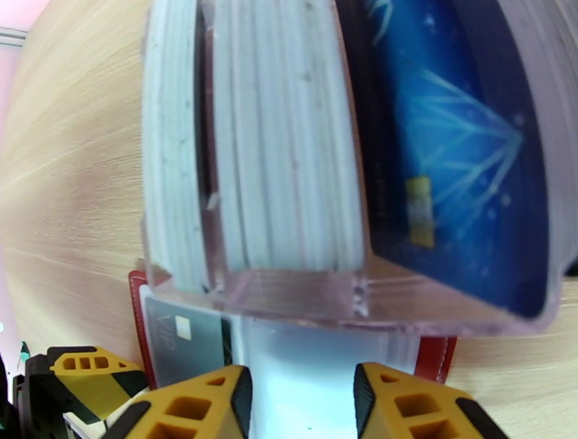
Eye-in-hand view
> Work out how far the gripper fingertips are from the blue credit card at pixel column 449, row 180. A rough figure will do.
Approx. 8cm.
